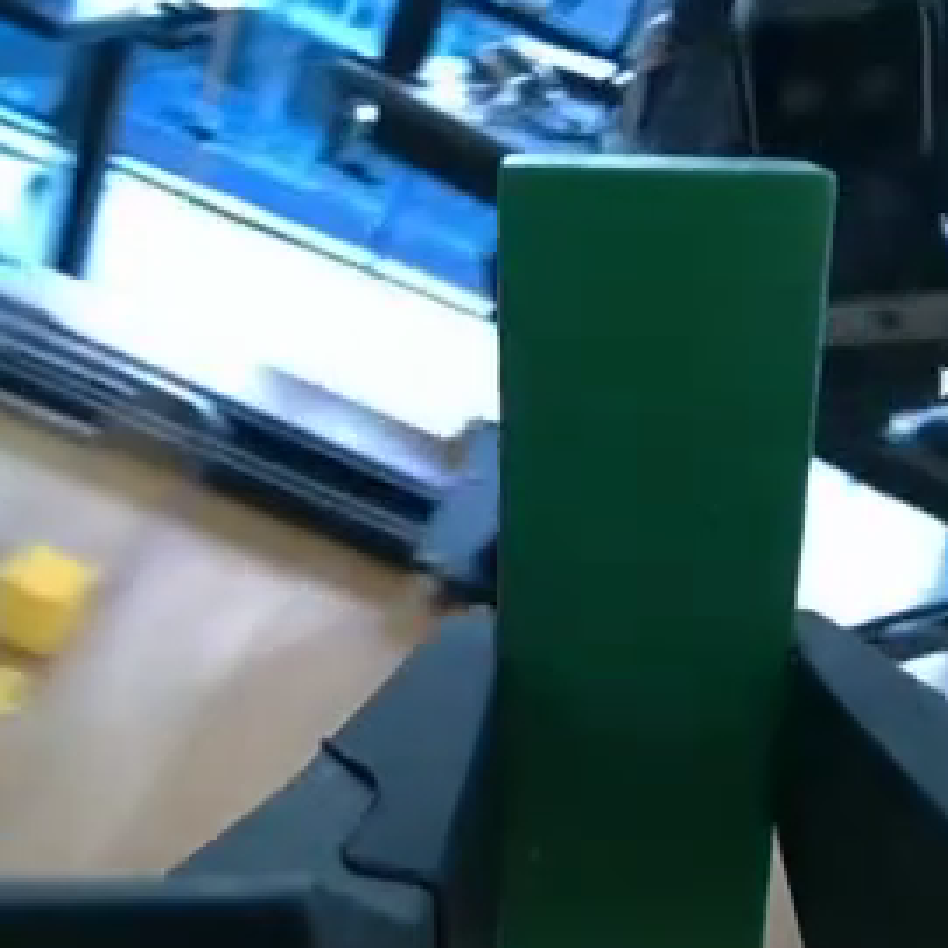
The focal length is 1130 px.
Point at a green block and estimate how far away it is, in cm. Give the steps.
Position in the image: (659, 250)
Opposite edges: (498, 573), (795, 573)
Size in pixels = 795 - 498 = 297 px
Physical size ≈ 2.5 cm
Depth = focal length · physical size / size in pixels = 1130 · 2.5 / 297 = 9.5 cm
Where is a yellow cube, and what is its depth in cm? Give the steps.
Position in the image: (47, 582)
Opposite edges: (14, 644), (59, 553)
Size in pixels = √((59 - 14)² + (644 - 553)²) = 102 px
Physical size ≈ 4.2 cm
Depth = focal length · physical size / size in pixels = 1130 · 4.2 / 102 = 46.5 cm
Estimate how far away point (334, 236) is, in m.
3.337
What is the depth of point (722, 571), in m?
0.096
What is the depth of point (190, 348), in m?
0.751
